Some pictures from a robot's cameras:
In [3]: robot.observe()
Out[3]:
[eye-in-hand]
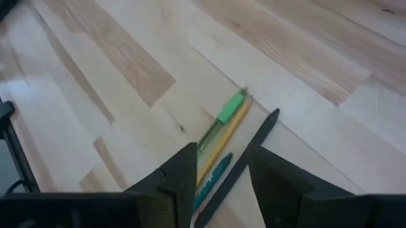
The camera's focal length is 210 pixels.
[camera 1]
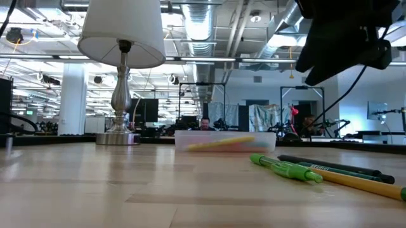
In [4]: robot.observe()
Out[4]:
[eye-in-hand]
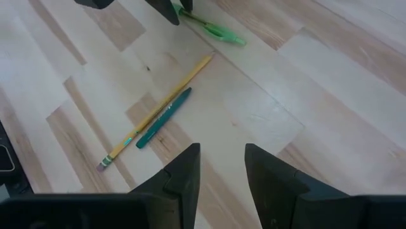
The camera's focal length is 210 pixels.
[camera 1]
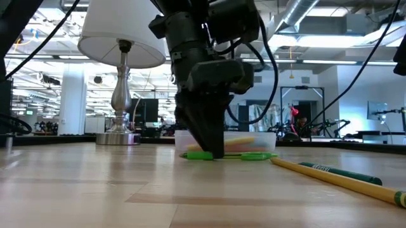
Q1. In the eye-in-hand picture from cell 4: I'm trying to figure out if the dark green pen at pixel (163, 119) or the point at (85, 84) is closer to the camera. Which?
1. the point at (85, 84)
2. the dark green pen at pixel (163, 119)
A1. 2.

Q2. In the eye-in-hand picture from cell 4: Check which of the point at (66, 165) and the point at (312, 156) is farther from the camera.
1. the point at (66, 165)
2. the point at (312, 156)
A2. 1.

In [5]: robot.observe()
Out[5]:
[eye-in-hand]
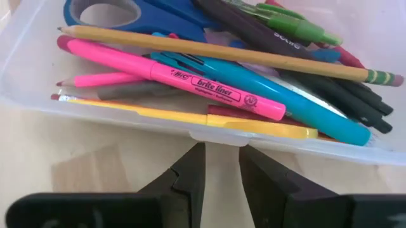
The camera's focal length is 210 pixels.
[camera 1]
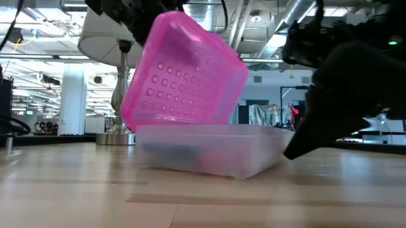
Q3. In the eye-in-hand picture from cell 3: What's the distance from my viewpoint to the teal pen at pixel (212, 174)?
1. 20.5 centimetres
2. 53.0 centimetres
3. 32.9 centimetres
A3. 1.

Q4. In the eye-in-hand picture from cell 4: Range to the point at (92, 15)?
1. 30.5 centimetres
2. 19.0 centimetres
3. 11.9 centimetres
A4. 1.

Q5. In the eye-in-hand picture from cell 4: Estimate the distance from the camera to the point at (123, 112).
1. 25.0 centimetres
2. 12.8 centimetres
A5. 1.

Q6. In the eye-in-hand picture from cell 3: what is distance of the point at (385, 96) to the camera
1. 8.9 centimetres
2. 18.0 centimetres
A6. 2.

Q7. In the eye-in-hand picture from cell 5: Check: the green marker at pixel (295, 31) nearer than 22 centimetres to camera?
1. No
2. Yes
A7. 2.

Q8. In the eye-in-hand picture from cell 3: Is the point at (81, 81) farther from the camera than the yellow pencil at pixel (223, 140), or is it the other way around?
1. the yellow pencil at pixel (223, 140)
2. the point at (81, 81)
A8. 2.

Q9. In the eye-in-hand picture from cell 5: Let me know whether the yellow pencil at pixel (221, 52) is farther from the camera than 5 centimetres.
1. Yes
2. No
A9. 1.

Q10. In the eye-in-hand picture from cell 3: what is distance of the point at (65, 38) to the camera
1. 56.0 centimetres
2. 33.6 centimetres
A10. 2.

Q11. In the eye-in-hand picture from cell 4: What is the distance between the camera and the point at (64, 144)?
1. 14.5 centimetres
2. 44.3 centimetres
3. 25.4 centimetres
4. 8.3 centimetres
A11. 3.

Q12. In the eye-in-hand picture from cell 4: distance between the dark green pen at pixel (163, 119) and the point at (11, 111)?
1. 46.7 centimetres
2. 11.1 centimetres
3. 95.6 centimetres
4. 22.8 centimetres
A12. 4.

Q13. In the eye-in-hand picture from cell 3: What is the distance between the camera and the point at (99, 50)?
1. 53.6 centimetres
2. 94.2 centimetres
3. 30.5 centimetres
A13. 3.

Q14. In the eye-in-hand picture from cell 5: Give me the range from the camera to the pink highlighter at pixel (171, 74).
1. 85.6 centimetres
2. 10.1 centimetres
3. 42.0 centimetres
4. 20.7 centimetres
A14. 2.

